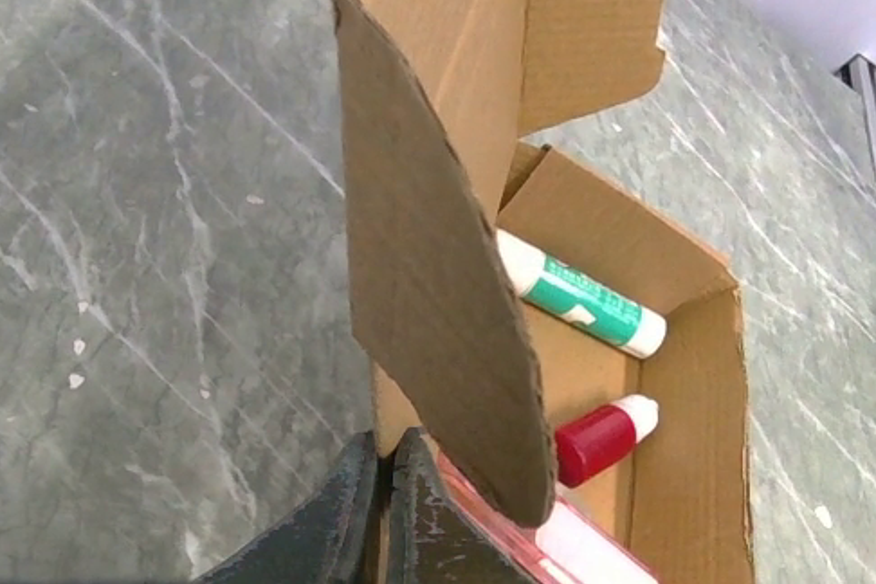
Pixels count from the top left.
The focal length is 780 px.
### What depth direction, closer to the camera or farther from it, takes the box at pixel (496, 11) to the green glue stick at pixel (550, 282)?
Farther

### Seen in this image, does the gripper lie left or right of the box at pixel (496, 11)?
Left

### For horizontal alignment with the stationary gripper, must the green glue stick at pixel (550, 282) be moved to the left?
Yes

